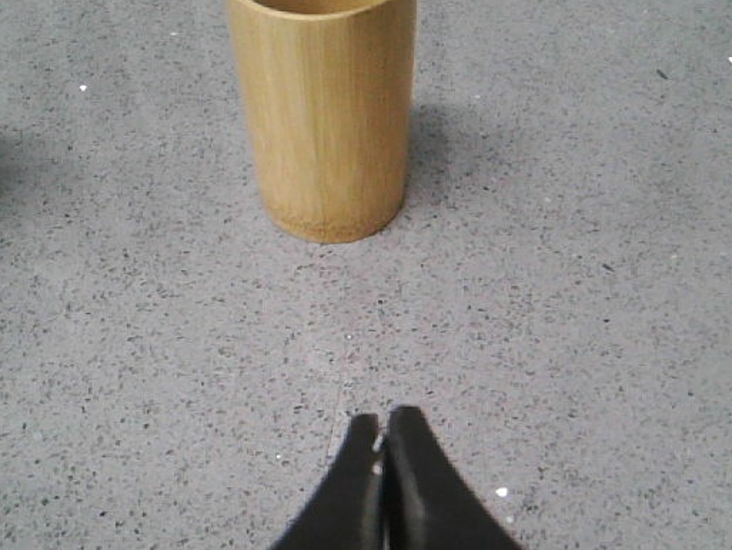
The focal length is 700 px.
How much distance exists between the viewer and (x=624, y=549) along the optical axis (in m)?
0.267

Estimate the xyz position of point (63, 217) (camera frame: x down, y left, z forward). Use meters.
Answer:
(-0.030, 0.156, 0.369)

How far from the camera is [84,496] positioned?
27.9 centimetres

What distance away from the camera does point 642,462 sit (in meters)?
0.289

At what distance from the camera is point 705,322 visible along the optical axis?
33.2 centimetres

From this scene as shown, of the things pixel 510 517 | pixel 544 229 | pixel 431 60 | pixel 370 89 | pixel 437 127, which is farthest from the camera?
pixel 431 60

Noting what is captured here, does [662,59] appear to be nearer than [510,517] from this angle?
No

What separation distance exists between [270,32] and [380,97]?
0.194 feet

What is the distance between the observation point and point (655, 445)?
293mm

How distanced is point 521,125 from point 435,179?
72 mm

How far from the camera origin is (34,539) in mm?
269

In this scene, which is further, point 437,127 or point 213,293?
point 437,127

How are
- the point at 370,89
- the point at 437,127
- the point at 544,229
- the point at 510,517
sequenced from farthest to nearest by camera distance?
1. the point at 437,127
2. the point at 544,229
3. the point at 370,89
4. the point at 510,517

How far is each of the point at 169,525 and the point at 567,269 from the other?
21.7 cm

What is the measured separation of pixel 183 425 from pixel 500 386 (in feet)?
0.450

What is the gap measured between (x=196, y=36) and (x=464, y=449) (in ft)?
1.086

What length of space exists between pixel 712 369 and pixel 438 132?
0.198m

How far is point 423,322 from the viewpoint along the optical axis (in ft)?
1.086

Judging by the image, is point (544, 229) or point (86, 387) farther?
point (544, 229)

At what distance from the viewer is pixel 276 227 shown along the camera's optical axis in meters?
0.367

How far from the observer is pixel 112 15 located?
1.596 ft

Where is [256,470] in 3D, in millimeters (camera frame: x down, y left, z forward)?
(79, 44, 285)

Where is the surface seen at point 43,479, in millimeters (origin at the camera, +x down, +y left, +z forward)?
(81, 127, 284)
